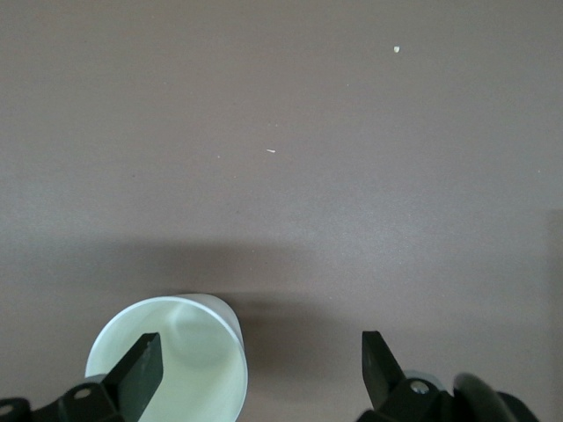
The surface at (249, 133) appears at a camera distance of 0.254 metres.
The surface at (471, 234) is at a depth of 0.247 metres.
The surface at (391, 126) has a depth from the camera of 0.255 metres.
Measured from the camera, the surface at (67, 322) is 0.240 metres away.
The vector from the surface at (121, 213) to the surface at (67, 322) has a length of 0.086 metres.
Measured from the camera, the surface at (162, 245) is 0.246 metres away.
